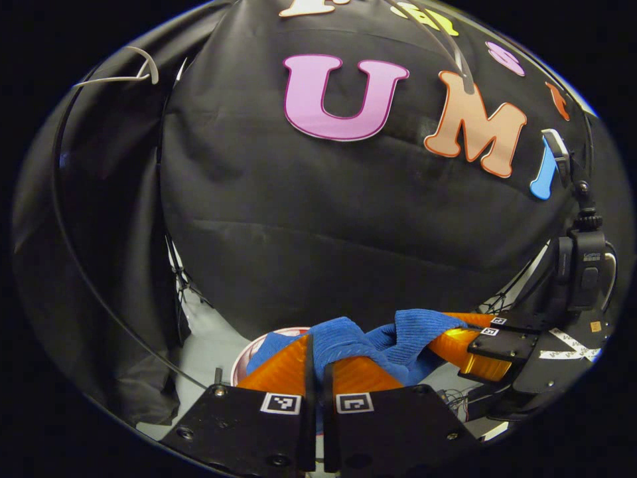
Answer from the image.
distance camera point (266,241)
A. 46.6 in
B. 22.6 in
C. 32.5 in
B
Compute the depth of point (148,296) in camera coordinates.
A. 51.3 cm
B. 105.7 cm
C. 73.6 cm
A
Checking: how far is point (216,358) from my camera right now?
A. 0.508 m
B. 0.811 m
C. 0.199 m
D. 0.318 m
B
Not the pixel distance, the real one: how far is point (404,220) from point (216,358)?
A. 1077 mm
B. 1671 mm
A
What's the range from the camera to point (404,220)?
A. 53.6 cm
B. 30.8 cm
A
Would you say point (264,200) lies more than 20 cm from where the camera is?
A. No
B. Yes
B
